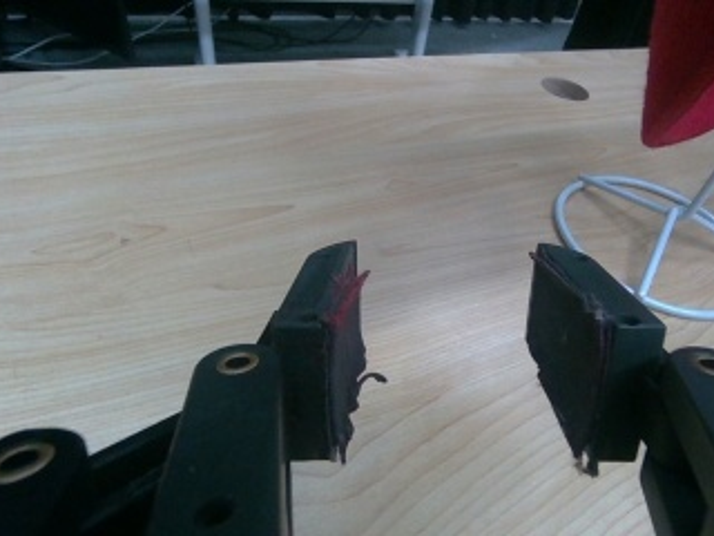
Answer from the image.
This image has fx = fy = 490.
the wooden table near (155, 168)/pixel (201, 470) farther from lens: the wooden table near (155, 168)
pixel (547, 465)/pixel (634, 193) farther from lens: pixel (634, 193)
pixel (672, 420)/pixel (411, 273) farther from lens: pixel (411, 273)
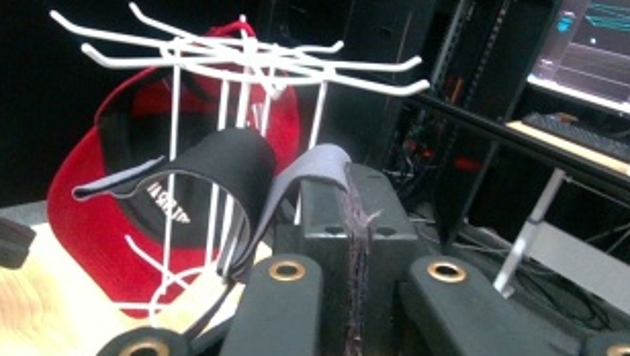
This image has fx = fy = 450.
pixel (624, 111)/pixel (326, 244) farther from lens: pixel (624, 111)
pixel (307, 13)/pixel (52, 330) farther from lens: pixel (307, 13)
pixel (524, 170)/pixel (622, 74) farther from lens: pixel (524, 170)
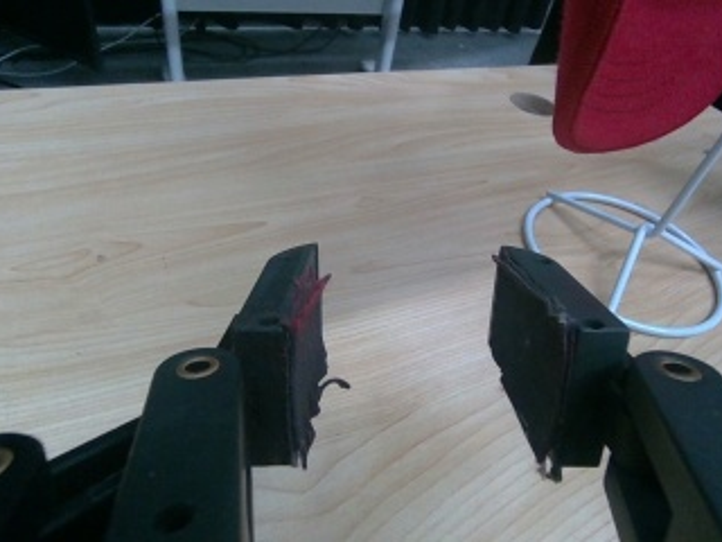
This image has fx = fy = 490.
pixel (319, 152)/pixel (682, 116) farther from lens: pixel (319, 152)
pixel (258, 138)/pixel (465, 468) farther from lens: pixel (258, 138)
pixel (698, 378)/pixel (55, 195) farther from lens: pixel (55, 195)
